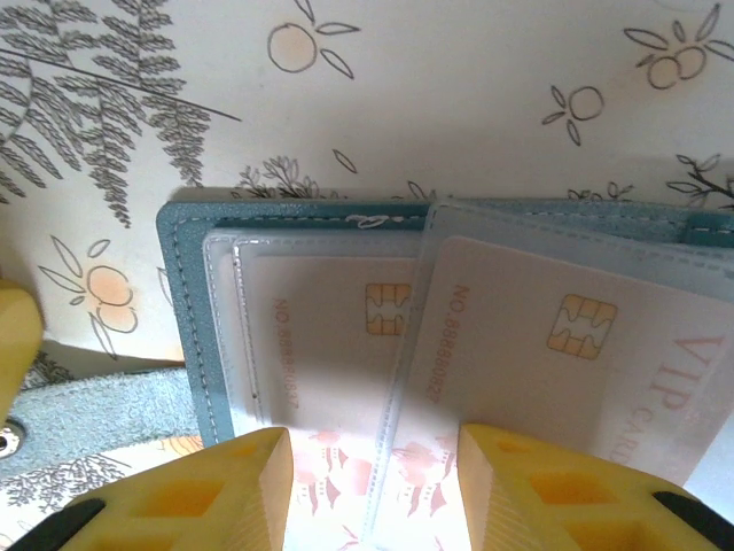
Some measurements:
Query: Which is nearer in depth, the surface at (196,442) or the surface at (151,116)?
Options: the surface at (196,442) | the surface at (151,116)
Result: the surface at (151,116)
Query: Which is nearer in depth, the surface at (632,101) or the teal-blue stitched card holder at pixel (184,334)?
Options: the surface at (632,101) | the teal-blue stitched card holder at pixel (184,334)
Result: the surface at (632,101)
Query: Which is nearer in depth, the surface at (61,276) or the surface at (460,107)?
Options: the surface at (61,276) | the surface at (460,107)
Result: the surface at (460,107)
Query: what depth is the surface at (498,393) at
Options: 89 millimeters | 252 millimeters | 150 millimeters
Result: 89 millimeters
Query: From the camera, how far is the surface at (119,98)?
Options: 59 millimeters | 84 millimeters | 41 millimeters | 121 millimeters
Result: 84 millimeters
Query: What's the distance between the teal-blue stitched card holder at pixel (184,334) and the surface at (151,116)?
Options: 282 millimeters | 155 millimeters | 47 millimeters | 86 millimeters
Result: 47 millimeters
